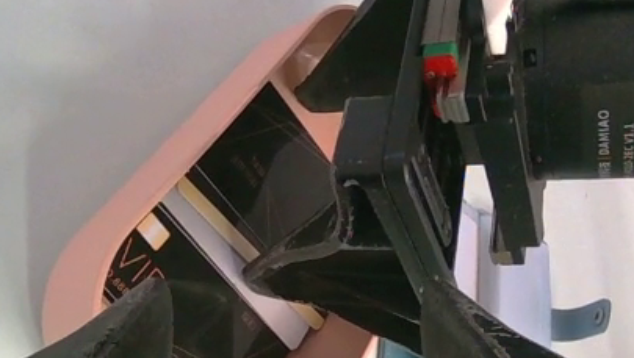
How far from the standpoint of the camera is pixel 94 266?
178 millimetres

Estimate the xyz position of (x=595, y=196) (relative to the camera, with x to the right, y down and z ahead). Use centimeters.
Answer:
(21.4, 1.4, 52.0)

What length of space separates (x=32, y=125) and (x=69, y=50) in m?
0.031

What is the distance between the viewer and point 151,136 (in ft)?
0.806

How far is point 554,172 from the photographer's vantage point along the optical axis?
185 millimetres

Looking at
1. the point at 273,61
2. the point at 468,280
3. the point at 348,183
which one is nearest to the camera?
the point at 348,183

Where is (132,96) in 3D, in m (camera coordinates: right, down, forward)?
(-0.067, -0.030, 0.244)

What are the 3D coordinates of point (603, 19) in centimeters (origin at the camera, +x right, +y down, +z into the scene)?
(7.1, -3.9, 17.0)

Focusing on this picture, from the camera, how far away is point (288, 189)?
0.273 metres

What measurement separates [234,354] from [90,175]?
0.266ft

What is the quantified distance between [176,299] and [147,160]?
0.052 m

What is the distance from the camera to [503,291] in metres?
0.379

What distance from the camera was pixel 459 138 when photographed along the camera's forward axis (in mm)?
181

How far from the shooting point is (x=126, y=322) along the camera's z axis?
11.3 cm

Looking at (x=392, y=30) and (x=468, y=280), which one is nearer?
(x=392, y=30)

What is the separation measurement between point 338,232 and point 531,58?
0.066 m

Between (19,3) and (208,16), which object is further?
(208,16)

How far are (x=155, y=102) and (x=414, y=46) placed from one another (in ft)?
0.411

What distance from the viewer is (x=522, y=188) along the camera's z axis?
0.178m

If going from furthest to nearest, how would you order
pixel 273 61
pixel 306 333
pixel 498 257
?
pixel 306 333
pixel 273 61
pixel 498 257

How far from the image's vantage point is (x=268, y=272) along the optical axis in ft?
0.738

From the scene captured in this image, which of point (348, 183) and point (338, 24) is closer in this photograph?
point (348, 183)

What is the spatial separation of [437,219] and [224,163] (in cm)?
11.4
